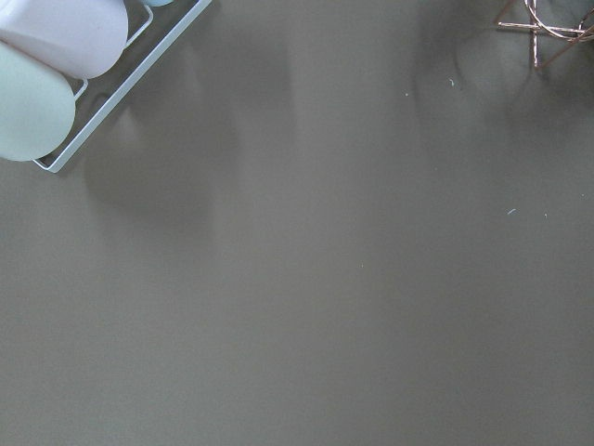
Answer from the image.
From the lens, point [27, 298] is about 38.6cm away.
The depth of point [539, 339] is 39.9cm.
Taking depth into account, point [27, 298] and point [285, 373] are 24.1cm apart.
